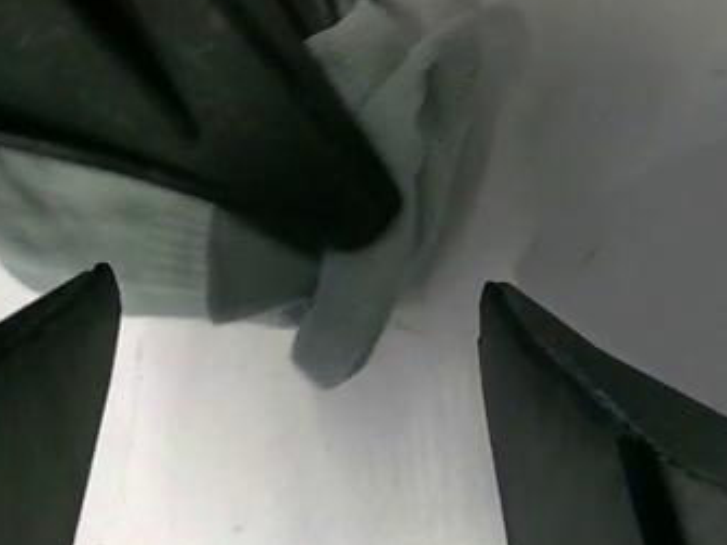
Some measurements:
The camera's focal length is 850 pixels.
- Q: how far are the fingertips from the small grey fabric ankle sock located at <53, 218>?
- Approx. 0.059 meters
